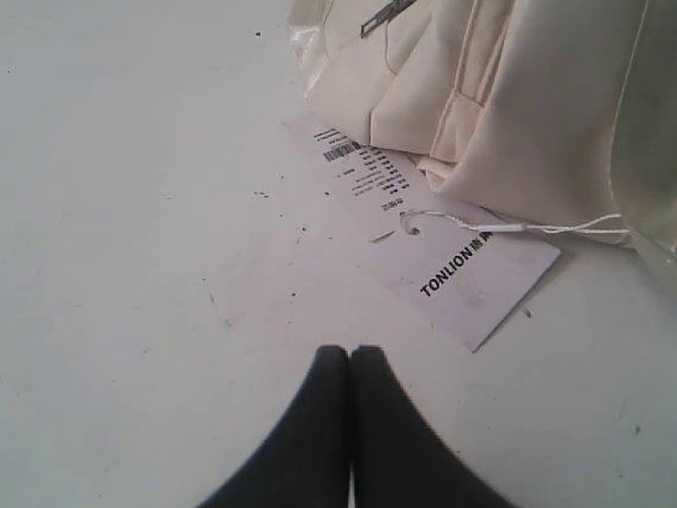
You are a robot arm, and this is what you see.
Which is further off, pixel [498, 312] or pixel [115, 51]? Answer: Pixel [115, 51].
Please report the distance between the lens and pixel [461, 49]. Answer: 20.9 cm.
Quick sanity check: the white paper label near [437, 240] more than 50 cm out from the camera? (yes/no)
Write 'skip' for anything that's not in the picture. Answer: No.
